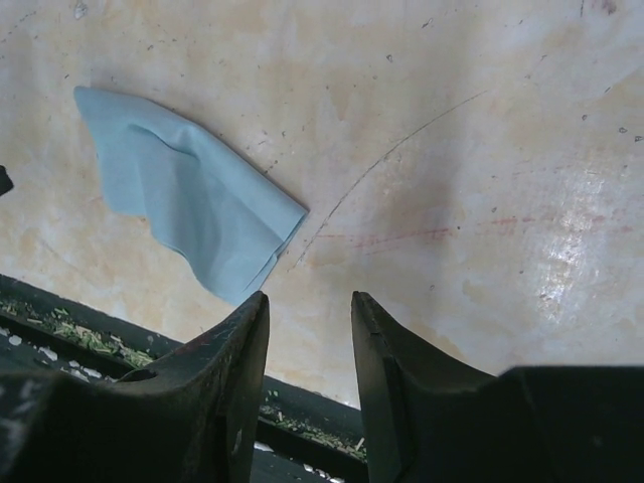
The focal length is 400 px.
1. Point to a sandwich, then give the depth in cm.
There isn't a sandwich in this view.
2. Not the pixel distance, the real one: how far is the light-blue cloth near (186, 191) from the spot at pixel (224, 372)? Answer in a sentence.
The real-world distance between the light-blue cloth near (186, 191) and the spot at pixel (224, 372) is approximately 13.1 centimeters.
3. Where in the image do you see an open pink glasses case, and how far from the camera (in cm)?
This image doesn't seem to have an open pink glasses case in it.
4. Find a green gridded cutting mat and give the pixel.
This photo doesn't show any green gridded cutting mat.
